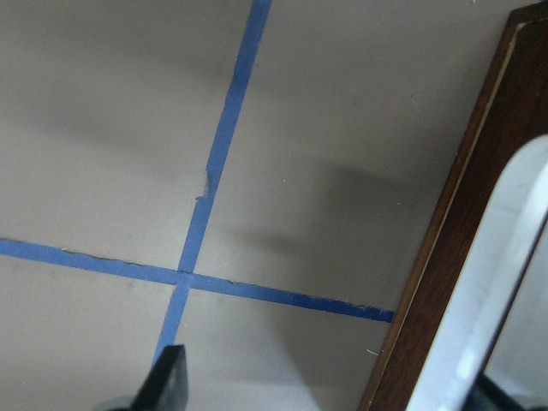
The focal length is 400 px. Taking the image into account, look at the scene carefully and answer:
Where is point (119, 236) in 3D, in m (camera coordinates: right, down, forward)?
(-0.094, 0.020, 0.233)

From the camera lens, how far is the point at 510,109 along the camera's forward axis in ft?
0.801

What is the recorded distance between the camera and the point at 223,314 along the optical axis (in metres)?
0.265

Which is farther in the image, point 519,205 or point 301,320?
point 301,320

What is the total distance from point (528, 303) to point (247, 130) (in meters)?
0.173

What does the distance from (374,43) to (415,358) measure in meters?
0.209

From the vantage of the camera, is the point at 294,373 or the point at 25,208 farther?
the point at 294,373

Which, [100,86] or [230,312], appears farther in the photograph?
[230,312]

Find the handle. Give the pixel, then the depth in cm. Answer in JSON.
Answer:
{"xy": [489, 292], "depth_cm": 19.2}

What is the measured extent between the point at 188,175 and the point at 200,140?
0.022 metres

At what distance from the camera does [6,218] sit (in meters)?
0.215

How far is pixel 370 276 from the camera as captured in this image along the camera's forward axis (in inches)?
11.28

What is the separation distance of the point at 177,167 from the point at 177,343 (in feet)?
0.387

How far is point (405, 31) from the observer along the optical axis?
0.244 metres

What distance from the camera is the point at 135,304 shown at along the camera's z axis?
24.7cm

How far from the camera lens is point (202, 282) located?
254 millimetres

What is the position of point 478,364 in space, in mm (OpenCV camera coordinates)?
(99, 80, 196)

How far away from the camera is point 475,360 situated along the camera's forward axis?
194 millimetres
